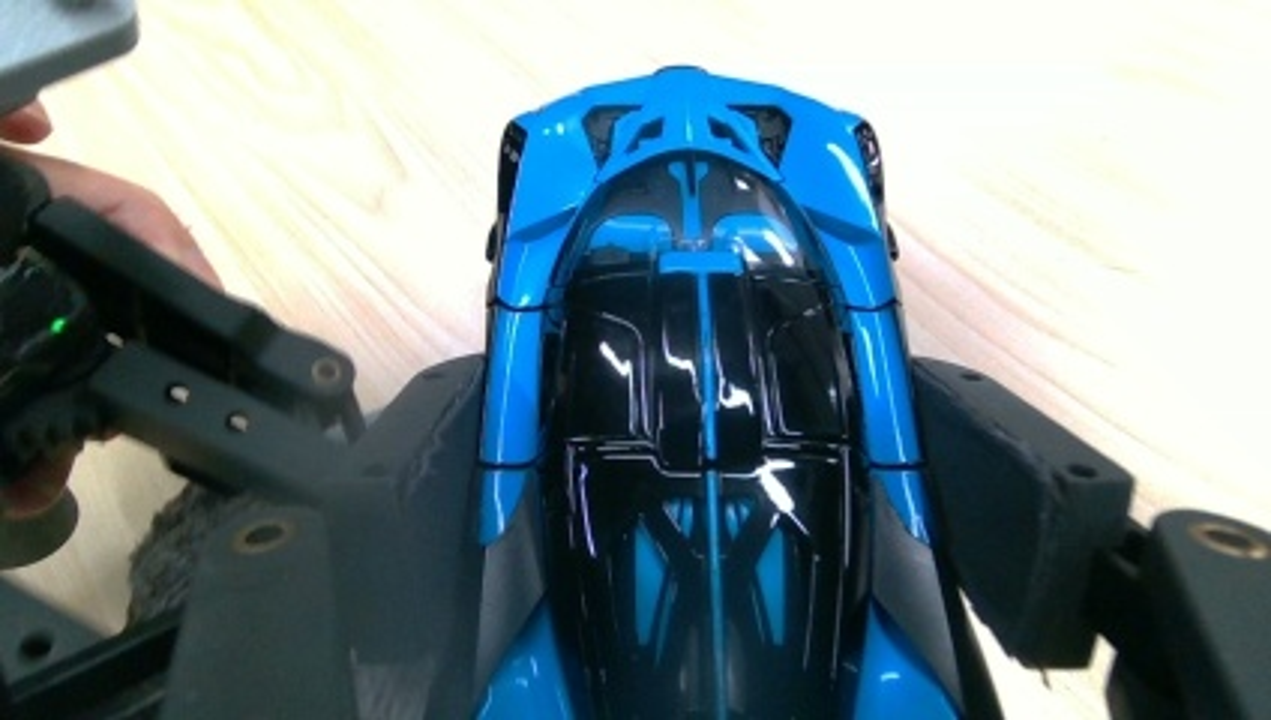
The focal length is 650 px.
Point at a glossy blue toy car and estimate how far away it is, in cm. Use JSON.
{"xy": [699, 430], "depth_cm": 7.6}
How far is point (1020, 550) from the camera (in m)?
0.067
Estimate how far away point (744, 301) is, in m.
0.080
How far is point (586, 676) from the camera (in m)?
0.071
